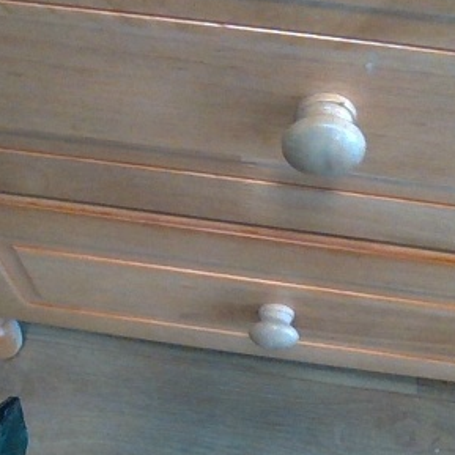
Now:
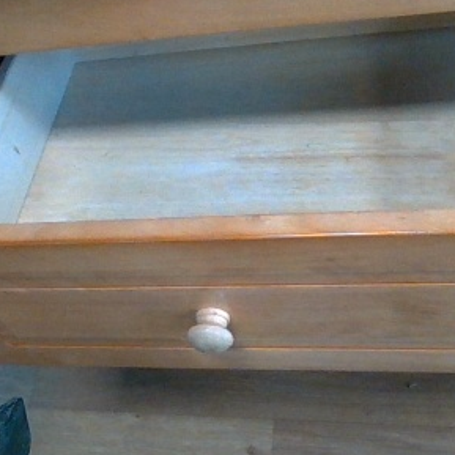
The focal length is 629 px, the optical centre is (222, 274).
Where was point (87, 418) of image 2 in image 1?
out of view
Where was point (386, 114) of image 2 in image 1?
out of view
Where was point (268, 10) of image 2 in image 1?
out of view
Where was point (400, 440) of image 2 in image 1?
out of view
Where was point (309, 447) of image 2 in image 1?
out of view
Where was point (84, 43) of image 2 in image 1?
out of view
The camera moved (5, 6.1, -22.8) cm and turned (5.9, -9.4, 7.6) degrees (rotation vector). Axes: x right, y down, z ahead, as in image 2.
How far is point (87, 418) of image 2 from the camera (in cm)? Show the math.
In image 1: out of view, so can't triangulate
Depth ~ 68.8 cm
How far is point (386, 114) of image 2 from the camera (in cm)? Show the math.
In image 1: out of view, so can't triangulate
Depth ~ 44.4 cm
